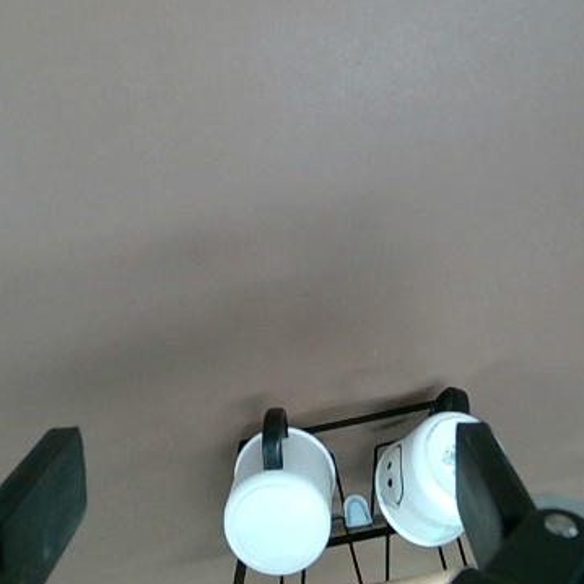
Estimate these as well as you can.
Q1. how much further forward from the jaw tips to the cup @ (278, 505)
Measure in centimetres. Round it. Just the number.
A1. 29

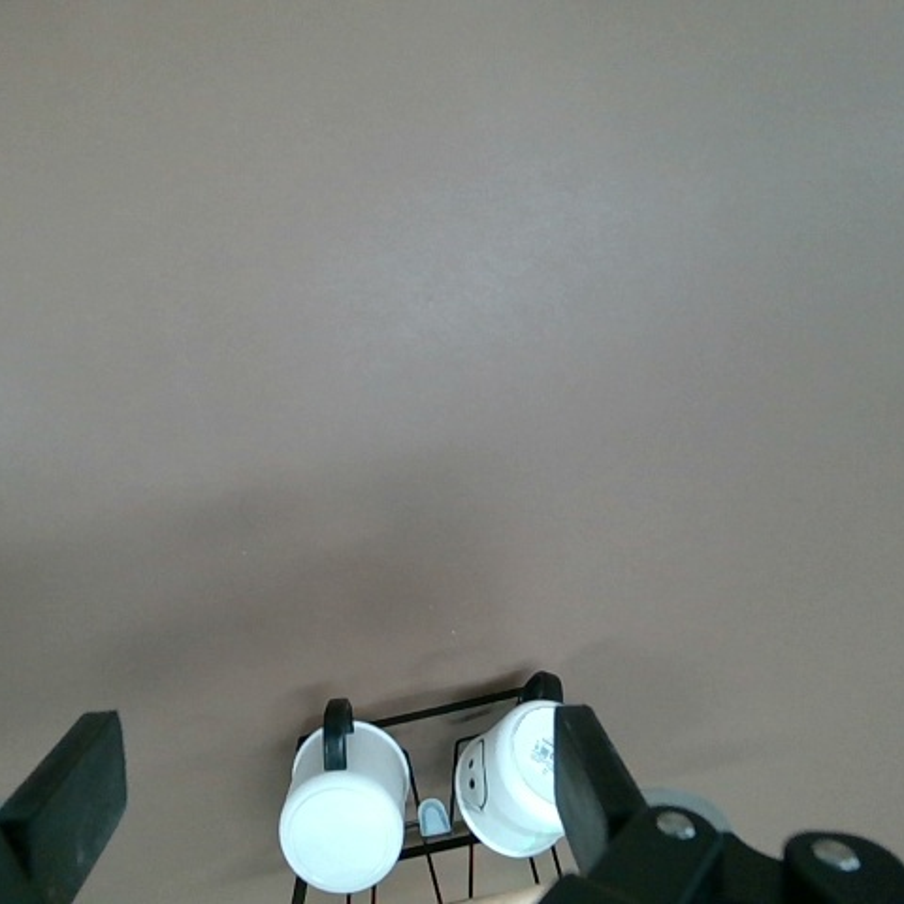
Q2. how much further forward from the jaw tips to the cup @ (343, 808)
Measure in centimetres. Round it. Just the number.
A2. 29

